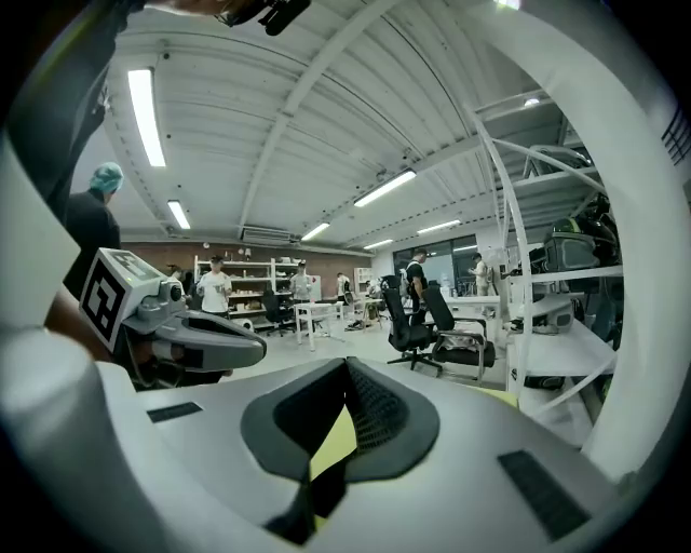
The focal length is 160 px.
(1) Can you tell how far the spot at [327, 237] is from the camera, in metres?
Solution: 5.439 metres
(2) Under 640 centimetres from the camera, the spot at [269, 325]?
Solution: yes
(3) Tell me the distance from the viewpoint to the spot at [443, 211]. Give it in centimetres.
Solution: 365.7 centimetres
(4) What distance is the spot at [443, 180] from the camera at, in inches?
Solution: 101.6 inches
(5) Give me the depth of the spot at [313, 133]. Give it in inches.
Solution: 62.5 inches
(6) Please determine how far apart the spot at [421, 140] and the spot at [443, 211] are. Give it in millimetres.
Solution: 2435 millimetres
